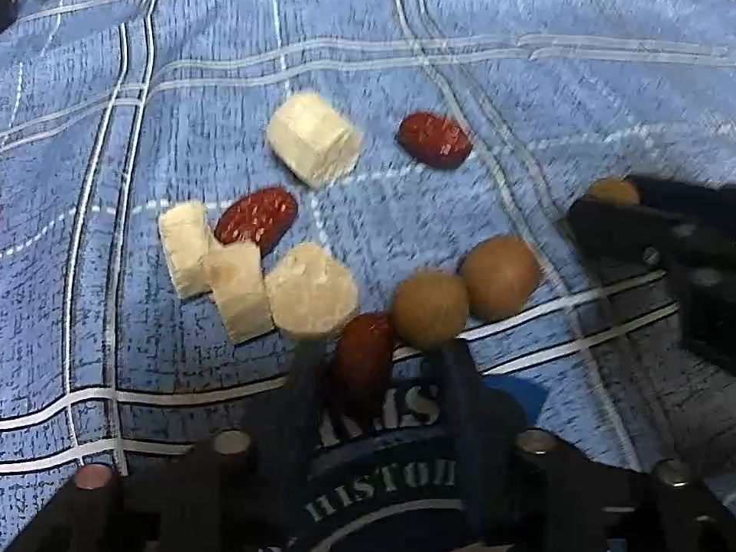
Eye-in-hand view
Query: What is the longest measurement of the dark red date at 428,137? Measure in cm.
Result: 2.8 centimeters.
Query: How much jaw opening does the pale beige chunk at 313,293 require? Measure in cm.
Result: 2.4 centimeters.
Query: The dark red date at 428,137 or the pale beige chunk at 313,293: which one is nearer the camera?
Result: The pale beige chunk.
